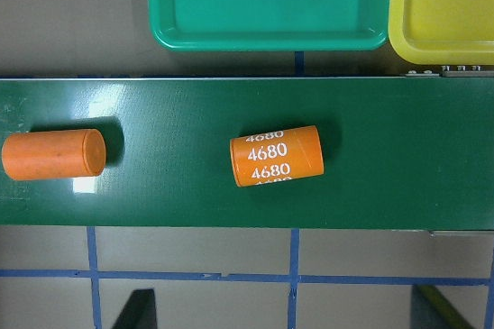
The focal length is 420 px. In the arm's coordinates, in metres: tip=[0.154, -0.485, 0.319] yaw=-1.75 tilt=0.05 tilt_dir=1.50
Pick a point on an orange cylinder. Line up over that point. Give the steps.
Orange cylinder: pixel (282, 154)
Where the gripper would land: (274, 179)
Error right in the picture ≈ 0.007 m
Error up in the picture ≈ 0.023 m
Picture right, in the arm's axes = (cos(yaw), sin(yaw)) = (cos(-1.75), sin(-1.75)) = (-0.178, -0.984)
Picture up, in the arm's axes = (-sin(yaw), cos(yaw)) = (0.984, -0.178)
Move = error right × picture right + error up × picture up = 0.007 × (-0.178, -0.984) + 0.023 × (0.984, -0.178) = (0.021, -0.011) m
Goal = tip + move = (0.154, -0.485) + (0.021, -0.011) = (0.175, -0.496) m
Distance to move = √(0.021² + (-0.011)²) = 0.024 m
Lined up before moving (within 0.02 m)? 0.024 ≥ 0.02, so no
